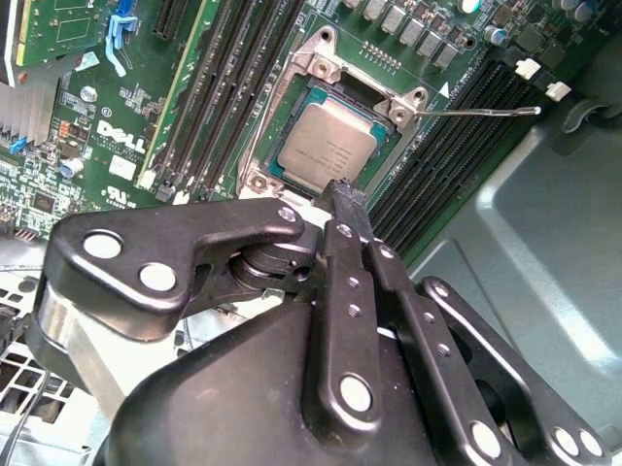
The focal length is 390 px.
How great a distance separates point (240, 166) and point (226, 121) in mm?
26

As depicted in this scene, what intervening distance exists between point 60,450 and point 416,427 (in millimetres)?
253

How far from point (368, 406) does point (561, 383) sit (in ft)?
0.376

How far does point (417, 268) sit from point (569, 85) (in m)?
0.129

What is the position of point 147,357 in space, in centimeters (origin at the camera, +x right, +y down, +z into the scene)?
(-2.9, 2.2, 6.7)

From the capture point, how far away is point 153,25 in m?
0.179

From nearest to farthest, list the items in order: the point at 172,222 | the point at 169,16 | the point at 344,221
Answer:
the point at 172,222 → the point at 344,221 → the point at 169,16

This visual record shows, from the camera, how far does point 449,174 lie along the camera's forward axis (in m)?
0.216

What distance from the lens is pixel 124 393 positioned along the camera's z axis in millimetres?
61

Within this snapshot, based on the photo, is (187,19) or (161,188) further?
(161,188)

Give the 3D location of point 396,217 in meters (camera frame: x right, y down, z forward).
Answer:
(0.052, -0.008, 0.232)

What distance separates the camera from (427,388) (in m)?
0.077

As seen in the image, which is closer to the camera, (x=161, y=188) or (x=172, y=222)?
(x=172, y=222)

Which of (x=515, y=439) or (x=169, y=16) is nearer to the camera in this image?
(x=515, y=439)

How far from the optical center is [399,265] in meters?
0.125

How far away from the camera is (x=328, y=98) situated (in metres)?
0.192

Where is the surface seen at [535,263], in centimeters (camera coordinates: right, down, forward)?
(10.2, 1.5, 17.4)

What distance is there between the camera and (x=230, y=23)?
0.579 feet

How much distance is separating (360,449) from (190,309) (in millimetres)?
52

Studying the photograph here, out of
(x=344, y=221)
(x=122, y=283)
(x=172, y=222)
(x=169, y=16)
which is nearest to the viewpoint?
(x=122, y=283)

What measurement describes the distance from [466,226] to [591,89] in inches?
3.51

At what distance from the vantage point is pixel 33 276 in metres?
0.279

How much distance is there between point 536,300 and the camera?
162mm
